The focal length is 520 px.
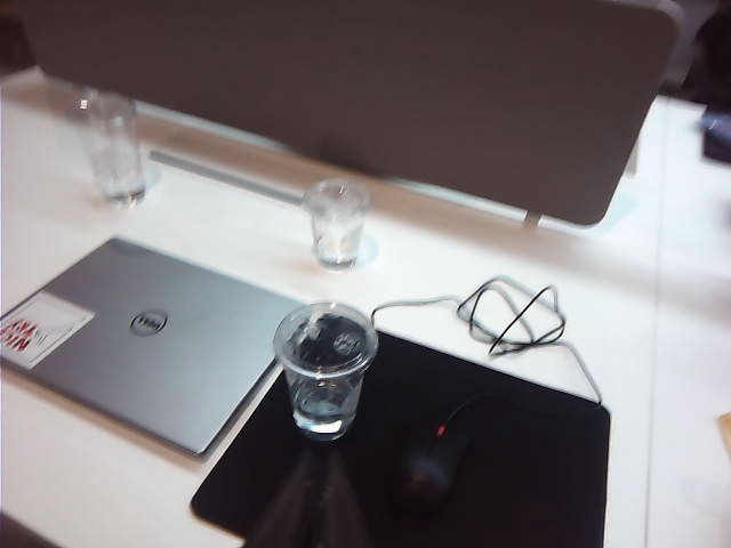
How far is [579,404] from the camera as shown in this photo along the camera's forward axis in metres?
0.592

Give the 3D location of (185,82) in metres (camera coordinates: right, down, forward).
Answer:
(-0.355, -0.361, 0.994)

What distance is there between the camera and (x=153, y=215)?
0.827m

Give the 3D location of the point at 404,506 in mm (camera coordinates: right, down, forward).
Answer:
(30, 216, 480)

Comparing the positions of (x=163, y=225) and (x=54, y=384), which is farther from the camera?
(x=163, y=225)

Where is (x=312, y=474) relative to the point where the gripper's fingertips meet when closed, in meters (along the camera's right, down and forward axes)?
(-0.049, 0.160, 0.413)

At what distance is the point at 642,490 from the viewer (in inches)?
20.49

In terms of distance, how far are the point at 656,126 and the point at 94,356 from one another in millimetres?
1225

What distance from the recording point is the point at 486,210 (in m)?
0.895

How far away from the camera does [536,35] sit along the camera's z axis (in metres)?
0.693

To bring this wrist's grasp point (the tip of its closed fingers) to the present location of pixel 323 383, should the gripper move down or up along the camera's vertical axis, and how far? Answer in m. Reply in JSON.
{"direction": "down", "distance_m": 0.062}

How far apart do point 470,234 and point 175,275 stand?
0.450 meters

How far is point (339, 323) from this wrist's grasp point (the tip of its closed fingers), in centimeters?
40.6

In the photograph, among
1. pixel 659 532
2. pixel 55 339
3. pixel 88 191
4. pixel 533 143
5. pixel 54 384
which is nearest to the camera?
pixel 659 532

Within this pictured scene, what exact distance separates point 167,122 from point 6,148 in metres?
0.288

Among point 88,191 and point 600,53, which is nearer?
point 600,53

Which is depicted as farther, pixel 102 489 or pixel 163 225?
pixel 163 225

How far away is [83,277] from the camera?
0.685 m

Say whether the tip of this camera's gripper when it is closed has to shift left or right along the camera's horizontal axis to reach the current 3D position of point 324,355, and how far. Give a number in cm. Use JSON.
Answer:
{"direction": "left", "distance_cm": 3.4}

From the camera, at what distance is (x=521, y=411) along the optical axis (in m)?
0.578

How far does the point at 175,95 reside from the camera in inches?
40.27

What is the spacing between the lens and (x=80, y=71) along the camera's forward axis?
1093 millimetres

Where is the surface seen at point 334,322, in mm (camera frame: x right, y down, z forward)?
(-37, 48, 500)

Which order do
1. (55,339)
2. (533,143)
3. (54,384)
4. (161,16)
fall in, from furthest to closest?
(161,16)
(533,143)
(55,339)
(54,384)

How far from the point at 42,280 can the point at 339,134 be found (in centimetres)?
51.0

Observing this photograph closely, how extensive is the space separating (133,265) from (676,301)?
76.1cm

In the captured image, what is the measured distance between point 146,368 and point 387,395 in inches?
10.60
